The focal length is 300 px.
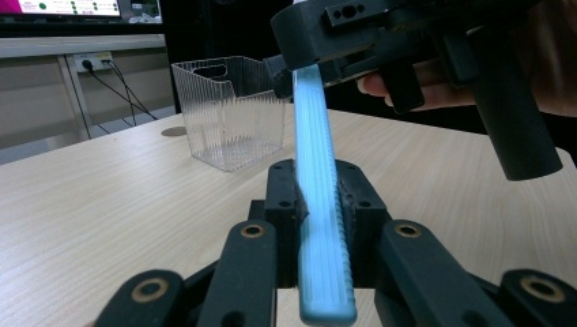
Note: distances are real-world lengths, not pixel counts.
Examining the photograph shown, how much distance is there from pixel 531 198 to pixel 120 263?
0.382 m

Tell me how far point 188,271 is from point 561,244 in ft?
0.960

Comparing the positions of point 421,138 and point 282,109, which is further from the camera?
point 421,138

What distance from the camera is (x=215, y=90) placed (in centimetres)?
29.9

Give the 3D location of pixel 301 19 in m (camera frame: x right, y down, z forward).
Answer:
(0.004, -0.050, 0.102)

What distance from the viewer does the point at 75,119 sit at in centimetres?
144.0

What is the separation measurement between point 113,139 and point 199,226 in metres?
0.282

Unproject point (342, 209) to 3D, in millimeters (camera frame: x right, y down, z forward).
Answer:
(14, 12, 80)

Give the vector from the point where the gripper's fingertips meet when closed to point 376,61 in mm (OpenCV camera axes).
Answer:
(43, -68, 63)

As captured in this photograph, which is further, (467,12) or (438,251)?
(467,12)

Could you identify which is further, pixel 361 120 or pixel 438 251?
pixel 361 120

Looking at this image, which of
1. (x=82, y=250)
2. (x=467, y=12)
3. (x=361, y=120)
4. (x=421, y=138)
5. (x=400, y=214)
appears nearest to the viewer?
(x=467, y=12)

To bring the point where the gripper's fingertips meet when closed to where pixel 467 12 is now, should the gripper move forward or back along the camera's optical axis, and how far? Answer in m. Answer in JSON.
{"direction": "forward", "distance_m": 0.022}

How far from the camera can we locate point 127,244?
235 mm

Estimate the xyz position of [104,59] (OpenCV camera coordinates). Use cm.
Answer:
(-91.8, -51.9, 145.6)

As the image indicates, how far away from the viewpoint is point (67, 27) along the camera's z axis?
927mm

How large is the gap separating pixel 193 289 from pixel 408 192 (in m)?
0.285

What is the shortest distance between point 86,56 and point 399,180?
1611 mm

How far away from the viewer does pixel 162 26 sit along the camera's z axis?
117.8cm

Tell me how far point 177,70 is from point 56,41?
1.399 metres

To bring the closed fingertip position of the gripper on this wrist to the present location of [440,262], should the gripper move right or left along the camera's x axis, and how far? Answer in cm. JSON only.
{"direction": "right", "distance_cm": 2.0}

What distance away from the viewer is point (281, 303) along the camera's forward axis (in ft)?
0.615

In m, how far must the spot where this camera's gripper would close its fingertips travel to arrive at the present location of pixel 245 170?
0.246

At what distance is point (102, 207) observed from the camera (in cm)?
28.2

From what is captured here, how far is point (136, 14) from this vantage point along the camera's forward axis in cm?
179.8

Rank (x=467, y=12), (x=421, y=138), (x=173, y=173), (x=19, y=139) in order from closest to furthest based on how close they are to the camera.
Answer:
(x=467, y=12) → (x=173, y=173) → (x=421, y=138) → (x=19, y=139)

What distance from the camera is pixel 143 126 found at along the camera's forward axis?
19.78 inches
